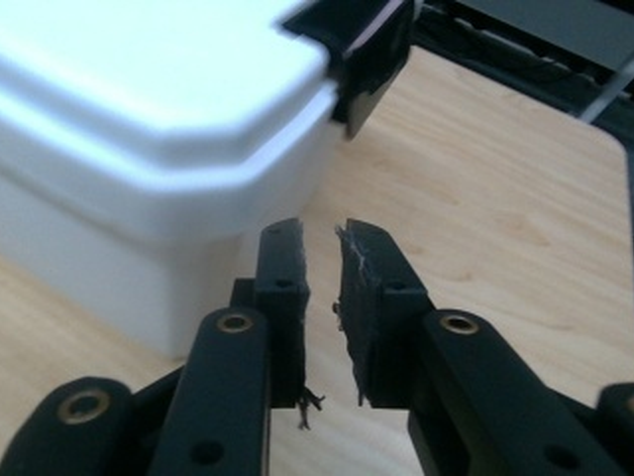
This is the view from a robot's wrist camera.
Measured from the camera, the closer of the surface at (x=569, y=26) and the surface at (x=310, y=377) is the surface at (x=310, y=377).
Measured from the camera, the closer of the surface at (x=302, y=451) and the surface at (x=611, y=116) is the surface at (x=302, y=451).
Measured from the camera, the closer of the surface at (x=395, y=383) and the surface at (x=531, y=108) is the surface at (x=395, y=383).
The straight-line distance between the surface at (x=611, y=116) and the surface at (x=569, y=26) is 0.536 m.
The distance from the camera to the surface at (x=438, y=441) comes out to 0.069 m.
